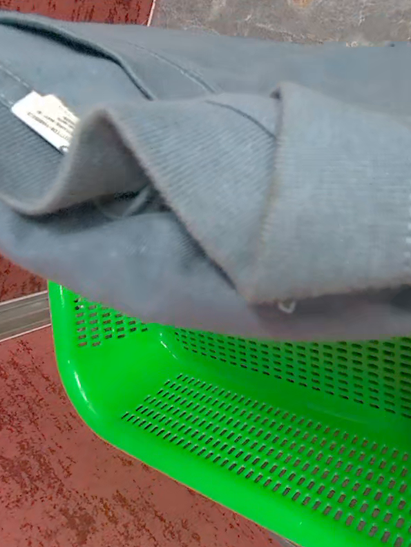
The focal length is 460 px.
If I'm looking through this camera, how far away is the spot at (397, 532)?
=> 0.295 m
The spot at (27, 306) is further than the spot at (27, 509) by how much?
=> 0.159 m
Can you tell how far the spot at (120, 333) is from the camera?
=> 0.484 m
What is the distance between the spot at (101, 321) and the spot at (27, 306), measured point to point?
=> 0.198 m
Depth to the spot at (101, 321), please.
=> 0.470 m
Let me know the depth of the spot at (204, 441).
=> 0.399 m
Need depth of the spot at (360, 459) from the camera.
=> 0.355 m
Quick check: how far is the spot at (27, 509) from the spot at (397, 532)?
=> 0.317 m
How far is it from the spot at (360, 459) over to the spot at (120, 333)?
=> 0.240 m
